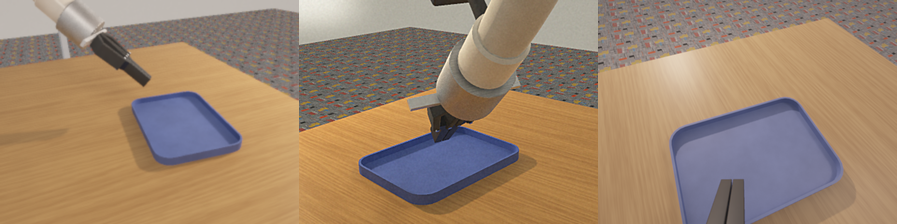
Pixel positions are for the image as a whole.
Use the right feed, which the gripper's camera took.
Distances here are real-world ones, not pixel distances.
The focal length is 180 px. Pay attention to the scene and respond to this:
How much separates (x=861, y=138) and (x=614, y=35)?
2060 millimetres

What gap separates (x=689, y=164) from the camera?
0.235m

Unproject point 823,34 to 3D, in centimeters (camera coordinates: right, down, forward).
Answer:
(19.0, -19.4, 44.8)

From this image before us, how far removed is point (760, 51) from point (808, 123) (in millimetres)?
199

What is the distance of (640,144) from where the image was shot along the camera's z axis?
25.0 cm

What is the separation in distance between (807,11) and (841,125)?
2265mm

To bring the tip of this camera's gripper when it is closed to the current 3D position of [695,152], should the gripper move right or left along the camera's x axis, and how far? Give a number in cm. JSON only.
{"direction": "left", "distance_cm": 5.8}

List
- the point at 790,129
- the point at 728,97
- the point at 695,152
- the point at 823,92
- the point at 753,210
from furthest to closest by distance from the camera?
the point at 823,92, the point at 728,97, the point at 790,129, the point at 695,152, the point at 753,210

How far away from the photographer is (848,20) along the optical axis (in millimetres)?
2048

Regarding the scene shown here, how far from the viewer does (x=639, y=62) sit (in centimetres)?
143.1

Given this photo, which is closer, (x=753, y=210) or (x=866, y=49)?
(x=753, y=210)

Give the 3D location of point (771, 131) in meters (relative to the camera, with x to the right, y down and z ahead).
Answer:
(0.036, 0.030, 0.271)

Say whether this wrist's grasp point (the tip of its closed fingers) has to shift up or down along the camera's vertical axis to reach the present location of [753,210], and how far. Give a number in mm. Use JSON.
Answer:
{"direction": "down", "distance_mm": 47}

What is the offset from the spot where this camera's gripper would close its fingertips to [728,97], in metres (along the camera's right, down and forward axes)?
(-0.019, -0.093, 0.155)

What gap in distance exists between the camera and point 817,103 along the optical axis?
0.314 meters

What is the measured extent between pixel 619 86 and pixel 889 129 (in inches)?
18.02

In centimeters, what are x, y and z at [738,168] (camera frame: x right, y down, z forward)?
(-1.2, 7.5, 23.5)

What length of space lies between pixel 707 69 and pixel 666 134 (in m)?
0.149

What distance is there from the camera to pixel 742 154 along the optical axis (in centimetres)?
24.8

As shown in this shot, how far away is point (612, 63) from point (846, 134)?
1699 mm

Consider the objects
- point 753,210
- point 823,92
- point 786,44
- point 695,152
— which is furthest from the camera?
point 786,44

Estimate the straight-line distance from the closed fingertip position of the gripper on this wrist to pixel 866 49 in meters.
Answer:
0.447

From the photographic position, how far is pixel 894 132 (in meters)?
0.289

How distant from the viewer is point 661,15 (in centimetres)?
186.3

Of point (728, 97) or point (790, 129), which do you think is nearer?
point (790, 129)

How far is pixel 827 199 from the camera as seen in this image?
22.3cm

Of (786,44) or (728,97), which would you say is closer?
(728,97)
